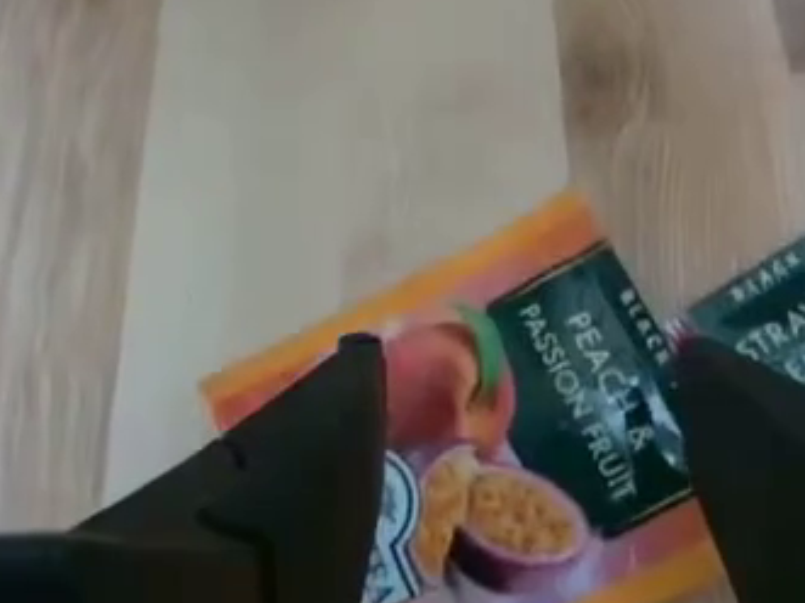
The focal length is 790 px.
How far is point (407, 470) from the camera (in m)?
0.131
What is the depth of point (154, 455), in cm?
14.1
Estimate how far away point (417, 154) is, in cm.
15.5
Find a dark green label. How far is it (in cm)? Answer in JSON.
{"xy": [592, 434], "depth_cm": 13.0}
